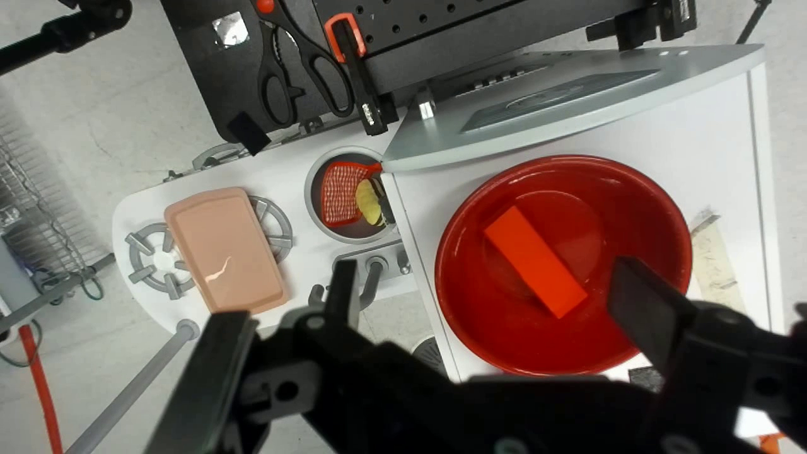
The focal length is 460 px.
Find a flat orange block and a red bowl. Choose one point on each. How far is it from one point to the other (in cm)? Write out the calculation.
Flat orange block: pixel (536, 261), depth ≈ 32.9 cm
Red bowl: pixel (605, 340), depth ≈ 32.7 cm
Gap in the image plane ≈ 7.4 cm
Depth gap = 32.9 − 32.7 = 0.2 cm
Straight-line distance = √(gap in the image plane² + depth gap²) = √(7.4² + 0.2²) = 7.4 cm
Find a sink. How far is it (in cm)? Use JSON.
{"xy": [313, 189], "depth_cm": 74.5}
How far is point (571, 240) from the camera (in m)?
0.342
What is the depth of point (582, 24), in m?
0.412
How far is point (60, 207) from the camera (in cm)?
133.2
